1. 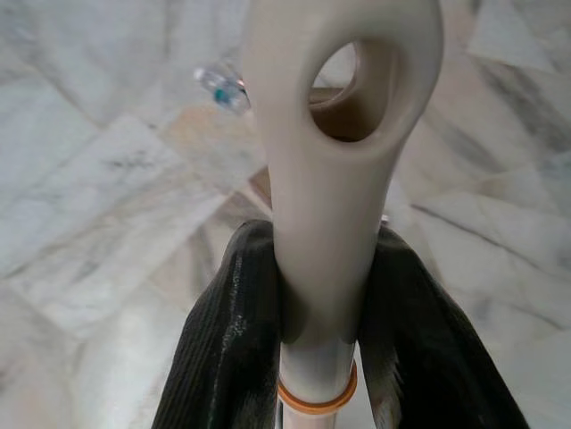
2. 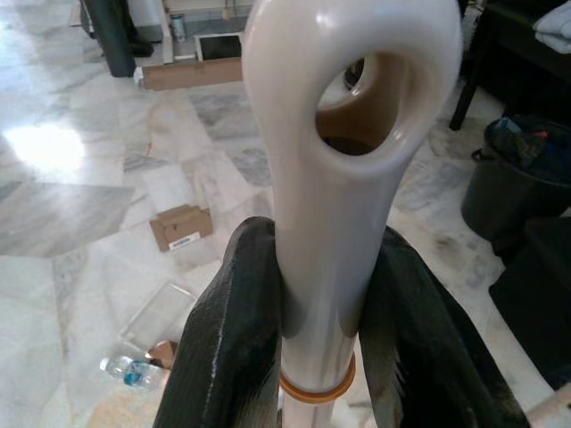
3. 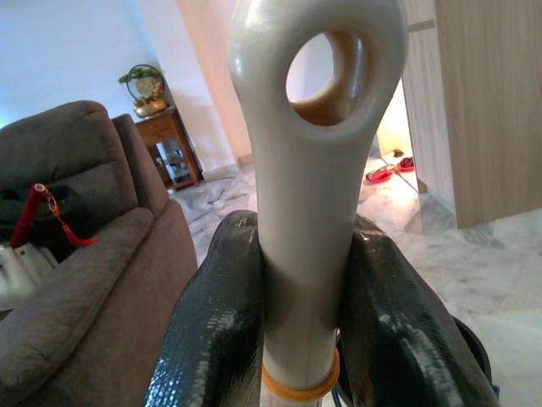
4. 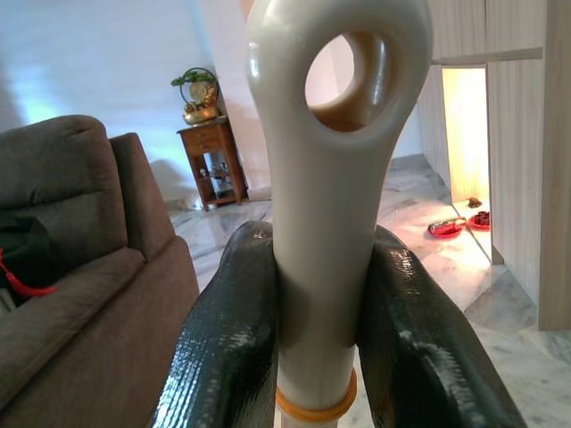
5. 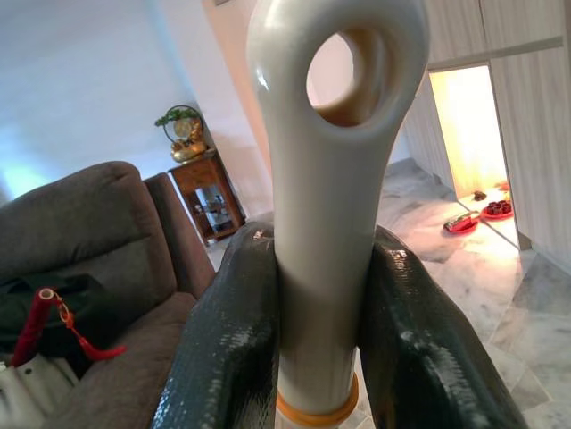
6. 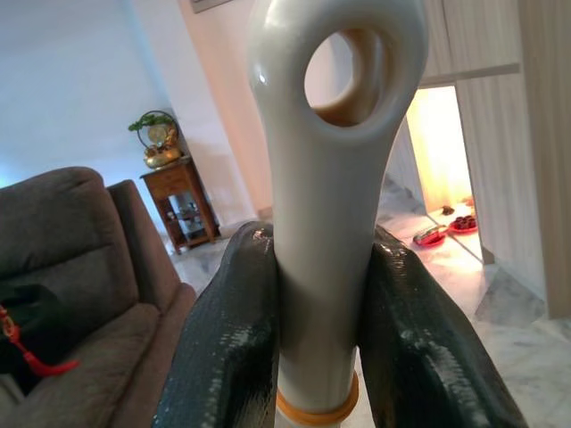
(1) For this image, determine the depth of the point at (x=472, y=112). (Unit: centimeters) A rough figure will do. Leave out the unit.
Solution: 122
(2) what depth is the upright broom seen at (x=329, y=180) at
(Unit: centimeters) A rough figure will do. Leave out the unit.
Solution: 6
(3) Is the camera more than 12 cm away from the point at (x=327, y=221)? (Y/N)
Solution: N.
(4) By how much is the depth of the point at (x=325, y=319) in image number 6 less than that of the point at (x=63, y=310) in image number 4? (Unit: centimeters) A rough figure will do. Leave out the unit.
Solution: 76
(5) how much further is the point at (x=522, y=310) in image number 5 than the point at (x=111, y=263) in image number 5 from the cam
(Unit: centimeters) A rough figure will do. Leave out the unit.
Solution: 28
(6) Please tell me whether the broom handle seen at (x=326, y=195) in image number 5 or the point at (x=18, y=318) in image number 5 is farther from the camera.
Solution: point at (x=18, y=318) in image number 5
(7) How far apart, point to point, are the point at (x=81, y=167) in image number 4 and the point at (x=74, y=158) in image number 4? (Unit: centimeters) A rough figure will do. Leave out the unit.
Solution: 3
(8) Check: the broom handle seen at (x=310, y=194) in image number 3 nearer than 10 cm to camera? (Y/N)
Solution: Y.
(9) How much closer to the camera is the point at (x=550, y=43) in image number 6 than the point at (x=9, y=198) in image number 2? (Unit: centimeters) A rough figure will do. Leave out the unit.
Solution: 28
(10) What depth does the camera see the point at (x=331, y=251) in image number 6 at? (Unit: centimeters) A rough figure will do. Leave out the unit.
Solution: 7
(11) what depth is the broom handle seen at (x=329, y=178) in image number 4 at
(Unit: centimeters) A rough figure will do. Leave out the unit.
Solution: 6
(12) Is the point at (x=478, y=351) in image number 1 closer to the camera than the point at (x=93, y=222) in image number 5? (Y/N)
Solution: Y.
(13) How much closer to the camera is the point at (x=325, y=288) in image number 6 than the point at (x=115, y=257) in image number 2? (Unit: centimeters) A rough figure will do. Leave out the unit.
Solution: 93
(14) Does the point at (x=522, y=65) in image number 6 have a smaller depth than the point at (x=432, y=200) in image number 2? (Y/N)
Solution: Y.
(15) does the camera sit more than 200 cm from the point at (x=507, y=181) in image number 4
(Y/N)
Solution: N.
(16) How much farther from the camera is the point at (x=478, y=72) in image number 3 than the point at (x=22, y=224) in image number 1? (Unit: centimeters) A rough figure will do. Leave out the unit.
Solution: 37
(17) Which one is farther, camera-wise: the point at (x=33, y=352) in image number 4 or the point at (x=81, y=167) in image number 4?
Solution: point at (x=81, y=167) in image number 4
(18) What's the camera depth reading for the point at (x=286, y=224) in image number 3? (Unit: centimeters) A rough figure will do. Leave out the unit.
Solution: 7
